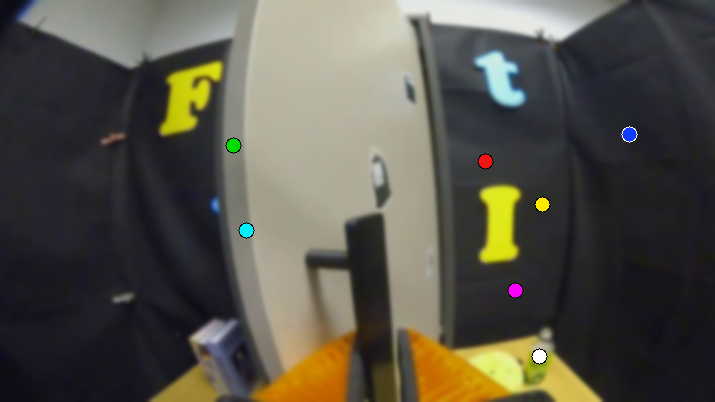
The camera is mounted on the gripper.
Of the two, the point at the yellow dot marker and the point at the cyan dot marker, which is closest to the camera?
The point at the cyan dot marker.
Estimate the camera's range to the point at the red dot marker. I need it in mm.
1030 mm.
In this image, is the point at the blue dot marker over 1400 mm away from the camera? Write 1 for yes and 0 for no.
0
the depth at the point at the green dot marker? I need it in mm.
109 mm.
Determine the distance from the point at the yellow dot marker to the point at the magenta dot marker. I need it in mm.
439 mm.
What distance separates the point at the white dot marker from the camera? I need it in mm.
528 mm.
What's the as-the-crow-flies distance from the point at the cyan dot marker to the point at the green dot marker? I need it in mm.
39 mm.
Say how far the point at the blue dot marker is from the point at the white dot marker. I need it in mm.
862 mm.
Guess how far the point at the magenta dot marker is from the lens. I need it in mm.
1075 mm.
